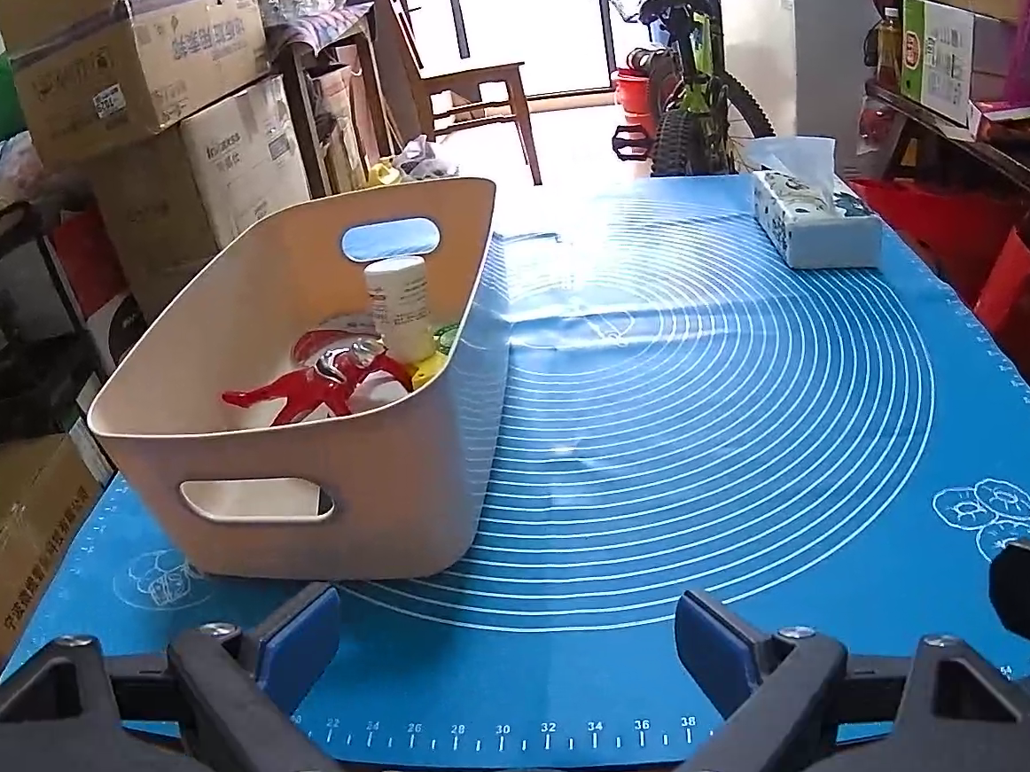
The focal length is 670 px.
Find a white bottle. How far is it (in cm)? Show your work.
Location: (394, 282)
Opposite edges: (393, 258), (405, 365)
Apparent size = sqrt((405 - 393)**2 + (365 - 258)**2) = 108 px
Real size ~ 6.6 cm
Depth = focal length * real size / apparent size = 670 * 6.6 / 108 = 40.9 cm
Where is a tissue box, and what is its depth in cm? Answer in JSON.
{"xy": [808, 234], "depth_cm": 50.5}
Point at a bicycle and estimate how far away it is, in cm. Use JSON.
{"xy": [695, 121], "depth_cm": 89.1}
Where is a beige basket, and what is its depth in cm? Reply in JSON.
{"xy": [237, 465], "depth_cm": 26.8}
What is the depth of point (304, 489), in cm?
39.0
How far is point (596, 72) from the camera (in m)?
2.921
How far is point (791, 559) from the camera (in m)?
0.307
